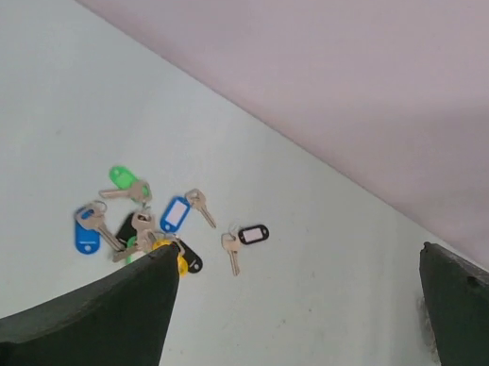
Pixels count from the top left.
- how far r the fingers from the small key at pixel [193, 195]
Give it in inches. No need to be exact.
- 15 in
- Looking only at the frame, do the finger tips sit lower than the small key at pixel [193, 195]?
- yes
